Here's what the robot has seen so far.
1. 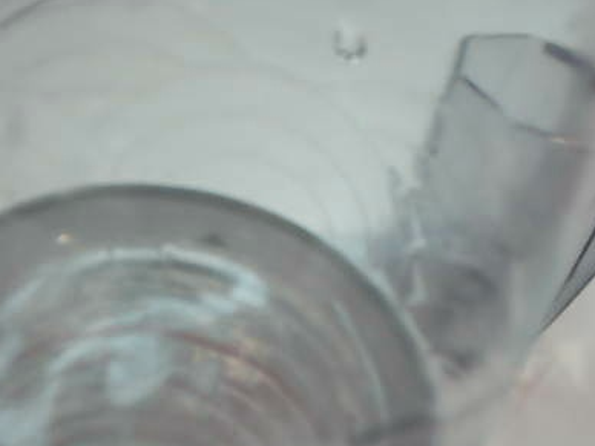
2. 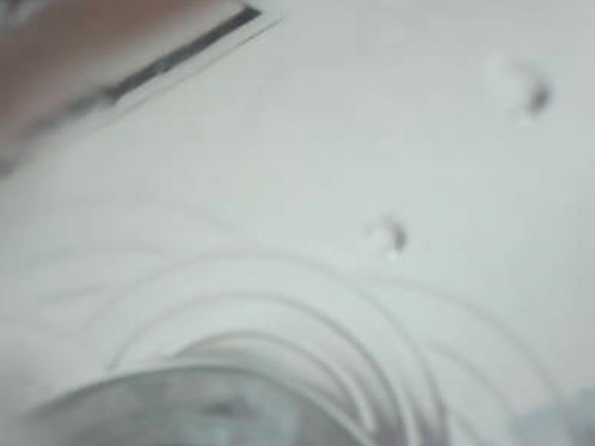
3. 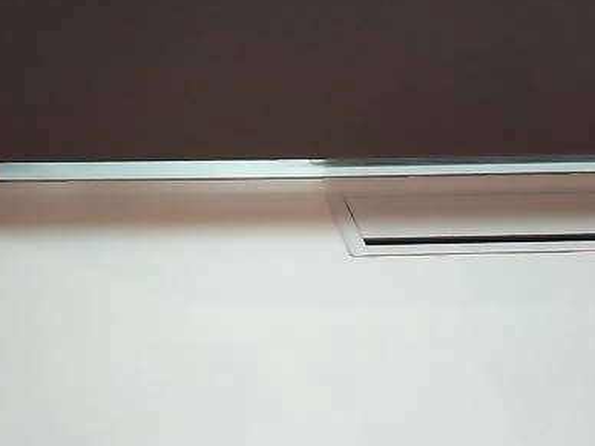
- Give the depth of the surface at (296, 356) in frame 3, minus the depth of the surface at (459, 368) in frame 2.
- 0.128 meters.
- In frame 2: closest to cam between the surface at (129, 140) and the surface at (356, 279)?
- The surface at (356, 279).
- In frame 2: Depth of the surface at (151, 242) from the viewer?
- 0.326 meters.
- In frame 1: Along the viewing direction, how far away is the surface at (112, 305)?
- 0.270 meters.
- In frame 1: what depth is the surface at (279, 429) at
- 0.244 meters.
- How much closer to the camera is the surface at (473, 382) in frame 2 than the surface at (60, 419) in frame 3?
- 0.074 meters.
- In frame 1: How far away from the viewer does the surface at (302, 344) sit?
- 0.281 meters.
